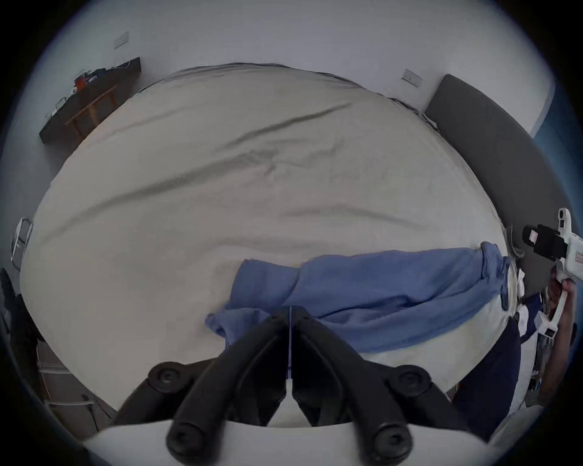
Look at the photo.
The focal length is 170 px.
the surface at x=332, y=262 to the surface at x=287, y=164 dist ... 166 millimetres.
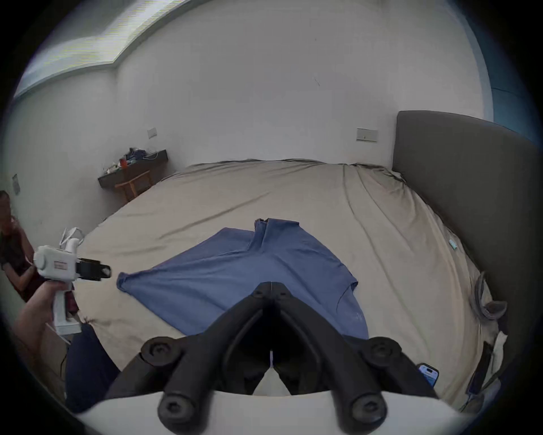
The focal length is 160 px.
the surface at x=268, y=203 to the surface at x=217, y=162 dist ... 1004 millimetres.
